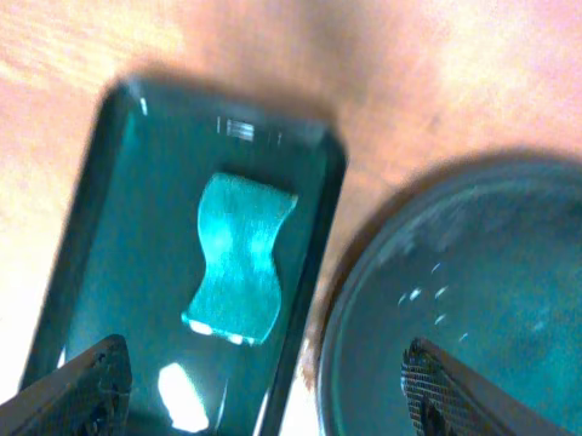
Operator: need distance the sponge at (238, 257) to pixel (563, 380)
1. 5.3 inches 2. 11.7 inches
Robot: 2
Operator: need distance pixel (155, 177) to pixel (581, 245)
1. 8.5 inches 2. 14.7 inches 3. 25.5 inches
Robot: 2
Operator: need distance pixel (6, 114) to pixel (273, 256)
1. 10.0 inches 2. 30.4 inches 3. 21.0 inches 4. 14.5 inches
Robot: 1
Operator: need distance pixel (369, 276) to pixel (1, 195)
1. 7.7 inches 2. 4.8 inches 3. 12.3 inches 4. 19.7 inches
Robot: 3
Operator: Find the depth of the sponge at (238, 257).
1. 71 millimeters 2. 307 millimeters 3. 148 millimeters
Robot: 2
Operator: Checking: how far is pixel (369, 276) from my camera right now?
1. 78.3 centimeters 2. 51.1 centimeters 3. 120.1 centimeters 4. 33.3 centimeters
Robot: 4
